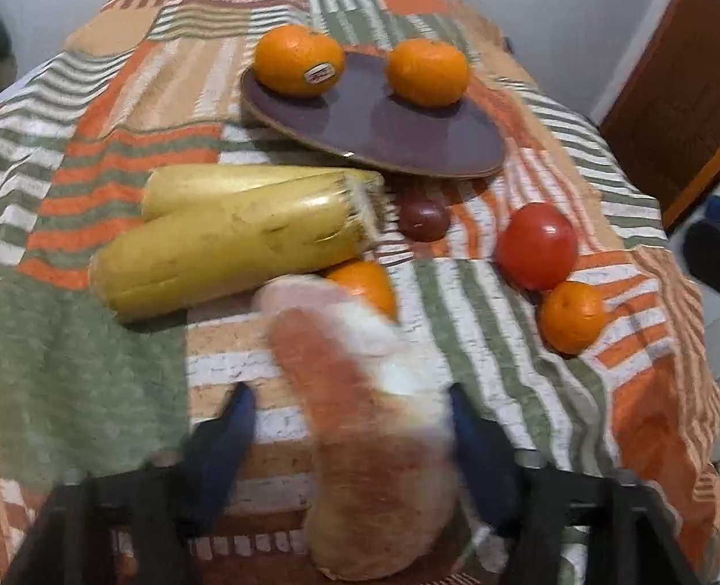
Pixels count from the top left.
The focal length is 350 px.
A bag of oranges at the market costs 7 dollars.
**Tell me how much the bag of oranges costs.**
7 dollars

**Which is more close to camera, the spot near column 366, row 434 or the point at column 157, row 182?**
The spot near column 366, row 434

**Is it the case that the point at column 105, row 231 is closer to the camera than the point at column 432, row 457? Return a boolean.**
False

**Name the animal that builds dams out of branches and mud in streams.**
The beaver

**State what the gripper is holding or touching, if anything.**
There is a pale, reddish-brown curved object between the gripper's fingers, though it isn't clear whether they are touching it.

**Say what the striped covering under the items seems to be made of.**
It seems to be made of woven fabric.

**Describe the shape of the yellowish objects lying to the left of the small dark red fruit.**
They are long and roughly cylindrical.

